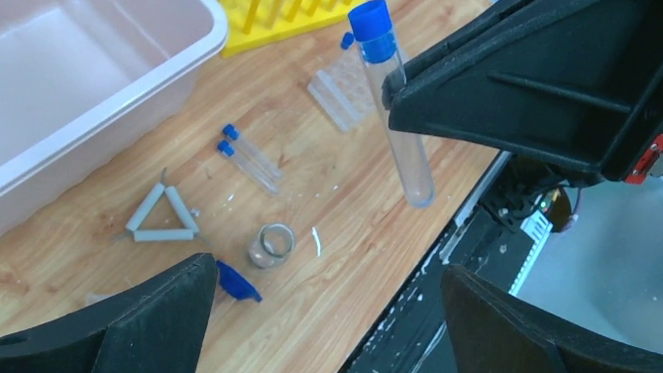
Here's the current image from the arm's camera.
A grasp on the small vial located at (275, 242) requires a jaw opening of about 3.4cm.
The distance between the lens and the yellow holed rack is 49.8cm.
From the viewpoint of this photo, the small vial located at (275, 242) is 39.0cm away.
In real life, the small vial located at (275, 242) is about 4.9cm long.
